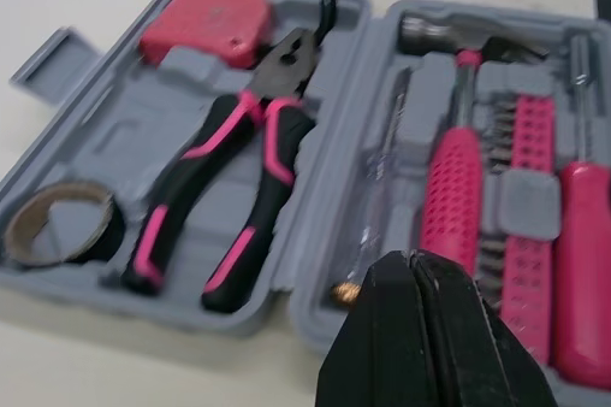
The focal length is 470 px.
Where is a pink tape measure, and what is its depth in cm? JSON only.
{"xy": [218, 31], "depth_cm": 24.4}
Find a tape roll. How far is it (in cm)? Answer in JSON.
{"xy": [61, 226], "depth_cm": 18.5}
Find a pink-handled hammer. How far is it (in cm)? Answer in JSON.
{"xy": [457, 158], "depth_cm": 19.7}
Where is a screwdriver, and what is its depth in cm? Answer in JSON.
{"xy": [588, 266], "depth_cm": 17.2}
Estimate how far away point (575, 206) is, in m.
0.186
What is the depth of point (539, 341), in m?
0.157
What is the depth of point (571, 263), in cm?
17.2
